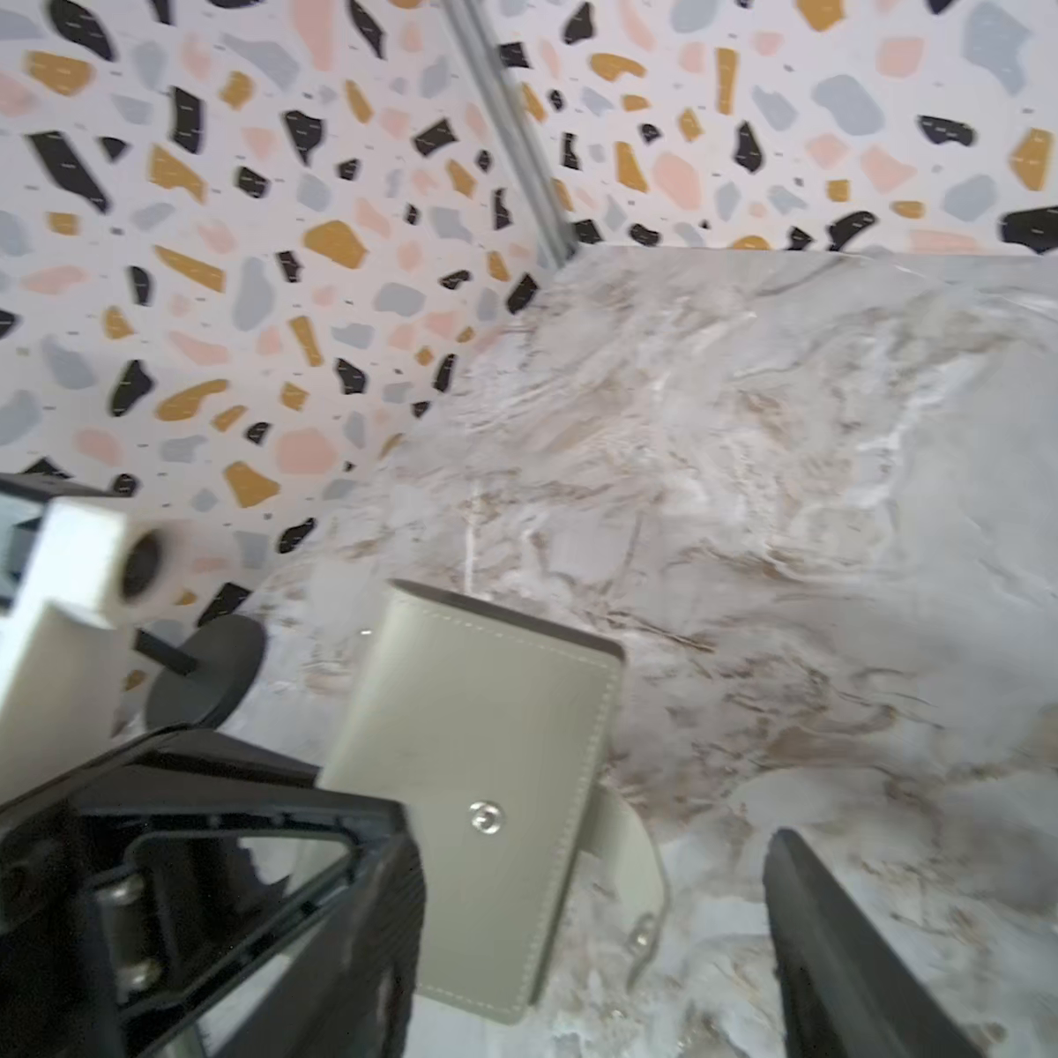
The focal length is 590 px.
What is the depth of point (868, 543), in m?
0.354
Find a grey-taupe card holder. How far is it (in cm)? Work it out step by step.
Pixel: (486, 692)
Opposite edges: (330, 749), (579, 840)
Size in the image = √((579 - 330)² + (840 - 749)²) = 265 px
Real size ≈ 7.4 cm
Depth = focal length × real size / size in the image = 590 × 7.4 / 265 = 16.5 cm
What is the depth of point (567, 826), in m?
0.168
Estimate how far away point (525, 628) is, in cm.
16.9
